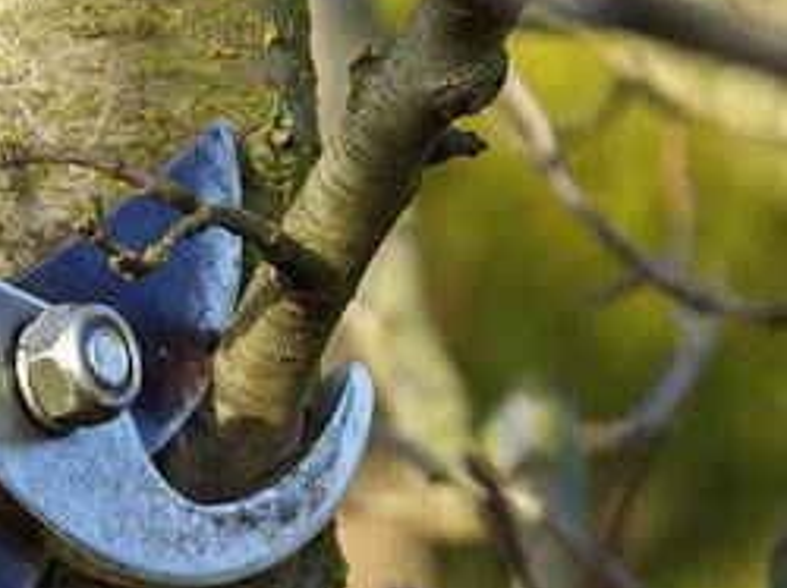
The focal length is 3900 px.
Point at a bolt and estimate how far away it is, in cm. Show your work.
Position in the image: (77, 366)
Edges: (51, 429), (102, 306)
Size in the image = sqrt((102 - 51)^2 + (429 - 306)^2) = 133 px
Real size ≈ 2.3 cm
Depth = focal length * real size / size in the image = 3900 * 2.3 / 133 = 67.4 cm
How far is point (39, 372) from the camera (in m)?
0.681
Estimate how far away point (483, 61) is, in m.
0.628
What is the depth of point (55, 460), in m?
0.688
